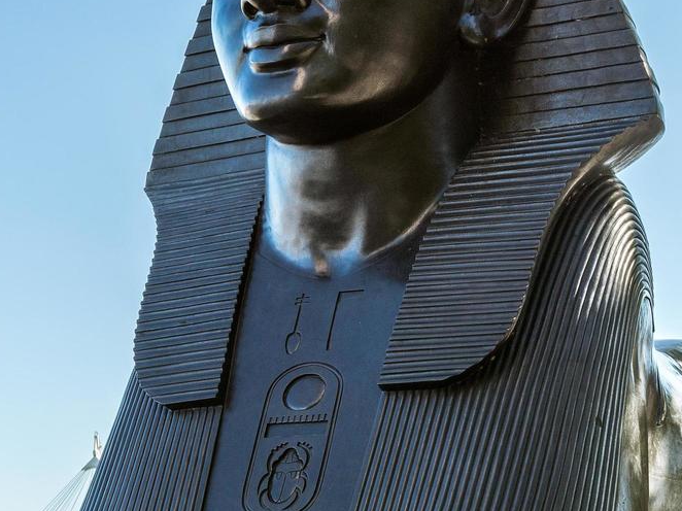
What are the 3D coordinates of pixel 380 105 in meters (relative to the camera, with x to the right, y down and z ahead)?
(0.10, -0.37, 4.16)

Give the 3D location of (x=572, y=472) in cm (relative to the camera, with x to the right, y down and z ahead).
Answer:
(50, 47, 375)

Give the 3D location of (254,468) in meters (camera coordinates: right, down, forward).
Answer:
(-0.21, 0.51, 4.10)

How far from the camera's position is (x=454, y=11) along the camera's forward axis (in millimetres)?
4296

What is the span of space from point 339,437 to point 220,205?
942 mm

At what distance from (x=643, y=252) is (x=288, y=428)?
38.7 inches

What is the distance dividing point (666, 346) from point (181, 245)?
60.8 inches

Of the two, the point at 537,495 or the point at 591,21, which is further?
the point at 591,21

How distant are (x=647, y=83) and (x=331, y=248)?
89 cm

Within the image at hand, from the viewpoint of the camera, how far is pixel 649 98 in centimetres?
428

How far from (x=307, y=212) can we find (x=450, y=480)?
2.94 feet

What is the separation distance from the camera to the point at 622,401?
3944 mm

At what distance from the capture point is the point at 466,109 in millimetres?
4390

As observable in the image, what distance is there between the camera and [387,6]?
4098mm

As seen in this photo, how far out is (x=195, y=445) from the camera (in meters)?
4.25

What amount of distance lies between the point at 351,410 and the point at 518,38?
1.09 m

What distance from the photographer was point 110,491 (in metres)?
4.40

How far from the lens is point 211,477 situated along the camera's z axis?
4161mm

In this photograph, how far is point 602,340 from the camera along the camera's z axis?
13.0 feet
